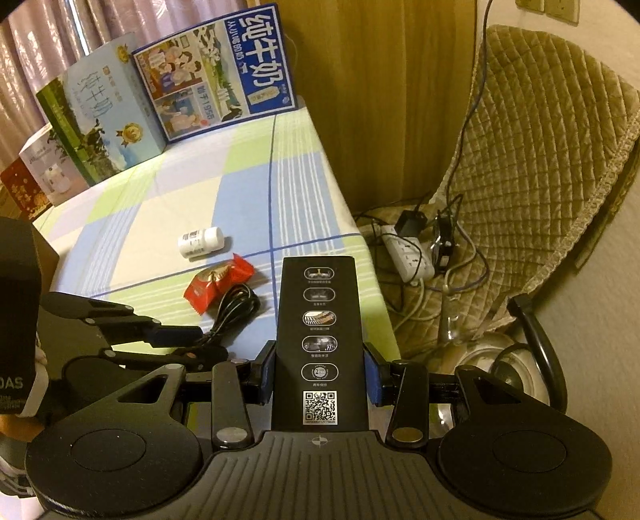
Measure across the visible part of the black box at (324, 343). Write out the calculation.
Real size: about 3.8 cm
Endpoints: (276, 344), (362, 343)
Size in pixels = sqrt((362 - 276)^2 + (344 - 343)^2) = 86 px
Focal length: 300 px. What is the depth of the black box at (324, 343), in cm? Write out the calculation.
Distance = focal length * real size / size in pixels = 300 * 3.8 / 86 = 13.3 cm
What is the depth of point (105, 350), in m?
0.143
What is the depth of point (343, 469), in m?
0.049
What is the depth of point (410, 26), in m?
0.467
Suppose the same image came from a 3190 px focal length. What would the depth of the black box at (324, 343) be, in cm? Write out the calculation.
Distance = focal length * real size / size in pixels = 3190 * 3.8 / 86 = 141.0 cm
